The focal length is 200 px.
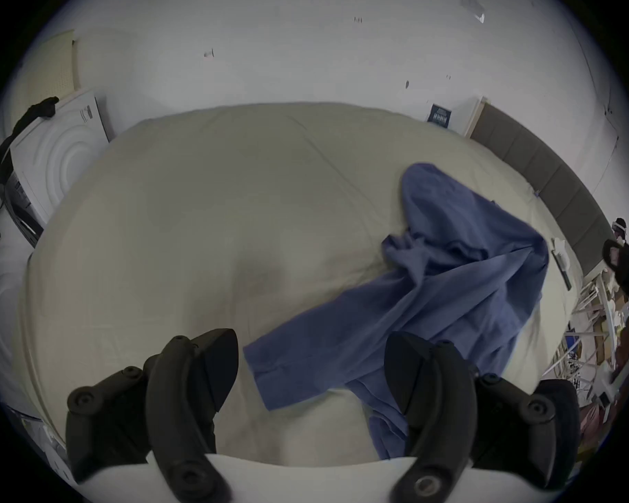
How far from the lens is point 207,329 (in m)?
0.16

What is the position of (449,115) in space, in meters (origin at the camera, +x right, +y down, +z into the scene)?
(0.864, -0.867, 0.851)

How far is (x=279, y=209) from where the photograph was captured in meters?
0.25

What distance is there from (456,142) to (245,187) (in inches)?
37.90

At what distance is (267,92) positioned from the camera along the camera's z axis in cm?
67.4

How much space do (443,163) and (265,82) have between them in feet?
2.60

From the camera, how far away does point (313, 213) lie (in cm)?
25.6

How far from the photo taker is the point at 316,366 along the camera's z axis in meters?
0.14

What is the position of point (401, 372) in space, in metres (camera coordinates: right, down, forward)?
(0.044, 0.061, 0.080)

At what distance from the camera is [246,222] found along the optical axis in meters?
0.23

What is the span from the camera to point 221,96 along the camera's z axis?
0.64m

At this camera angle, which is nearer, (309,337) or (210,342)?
(210,342)

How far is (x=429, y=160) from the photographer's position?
17.15 inches

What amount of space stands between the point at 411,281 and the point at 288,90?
0.94m

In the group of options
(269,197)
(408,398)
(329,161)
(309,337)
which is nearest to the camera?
(408,398)

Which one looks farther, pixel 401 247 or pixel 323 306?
pixel 401 247

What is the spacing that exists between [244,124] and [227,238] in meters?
0.41

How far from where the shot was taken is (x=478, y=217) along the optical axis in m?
0.28

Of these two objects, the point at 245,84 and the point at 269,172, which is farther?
the point at 245,84

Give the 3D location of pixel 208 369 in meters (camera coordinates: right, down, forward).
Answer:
(-0.047, 0.052, 0.068)

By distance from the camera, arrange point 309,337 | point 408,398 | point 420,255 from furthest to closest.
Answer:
point 420,255 > point 309,337 > point 408,398

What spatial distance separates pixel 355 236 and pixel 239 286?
0.488 ft

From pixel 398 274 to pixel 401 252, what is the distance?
28 millimetres
